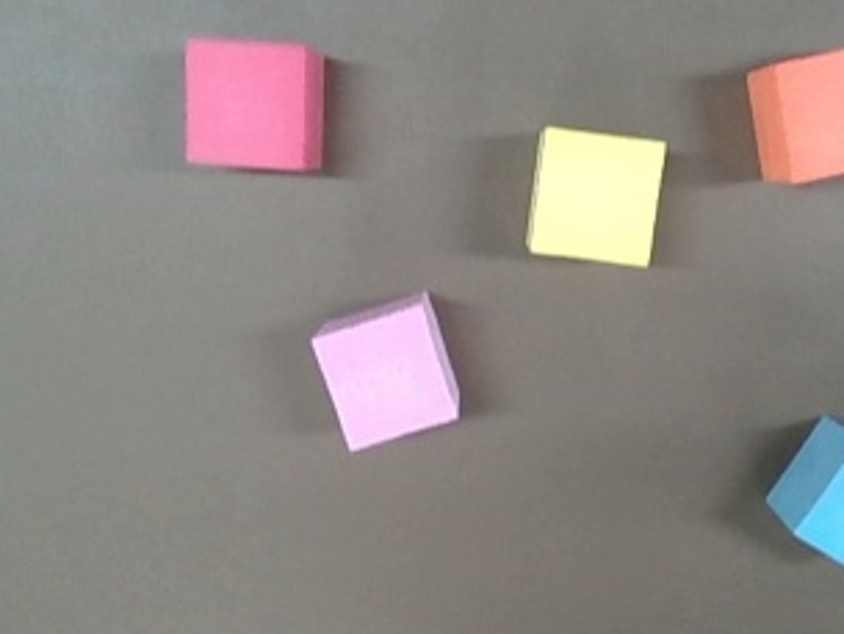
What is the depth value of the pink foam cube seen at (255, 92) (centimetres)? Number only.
52.5
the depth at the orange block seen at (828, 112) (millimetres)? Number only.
534
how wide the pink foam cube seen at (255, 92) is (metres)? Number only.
0.066
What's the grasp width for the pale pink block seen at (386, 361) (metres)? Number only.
0.063
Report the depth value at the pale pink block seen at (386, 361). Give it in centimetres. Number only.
55.3
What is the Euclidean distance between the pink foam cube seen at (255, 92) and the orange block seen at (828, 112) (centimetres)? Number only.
28.4
